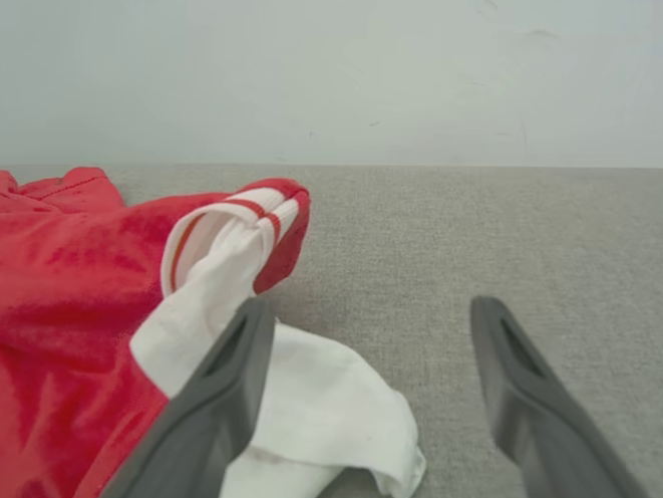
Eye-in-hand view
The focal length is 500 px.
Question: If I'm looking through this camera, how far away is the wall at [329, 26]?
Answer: About 0.494 meters from the camera.

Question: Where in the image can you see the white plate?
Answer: I don't see the white plate anywhere in the frame.

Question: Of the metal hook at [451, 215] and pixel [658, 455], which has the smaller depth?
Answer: I can't answer that: there isn't a metal hook in the photo.

